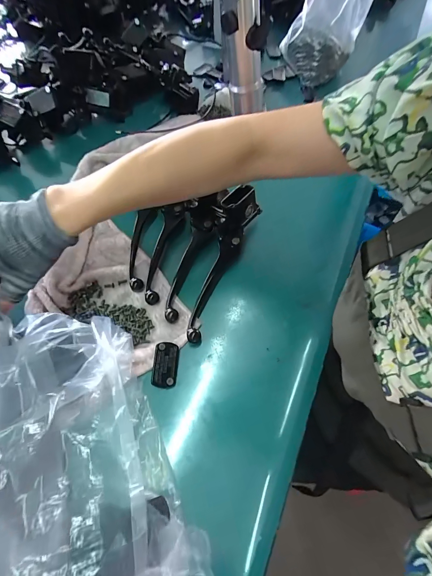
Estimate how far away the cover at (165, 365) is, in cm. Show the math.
Endpoints: (168, 342), (162, 388)
Real size ≈ 5.6 cm
Size in the image = √((168 - 162)² + (388 - 342)²) = 46 px
Focal length ≈ 280 px
Depth = focal length × real size / size in the image = 280 × 5.6 / 46 = 34.1 cm
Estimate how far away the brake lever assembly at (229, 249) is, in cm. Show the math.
Endpoints: (254, 189), (186, 335)
Real size ≈ 22.4 cm
Size in the image = √((254 - 186)² + (335 - 189)²) = 161 px
Depth = focal length × real size / size in the image = 280 × 22.4 / 161 = 39.0 cm
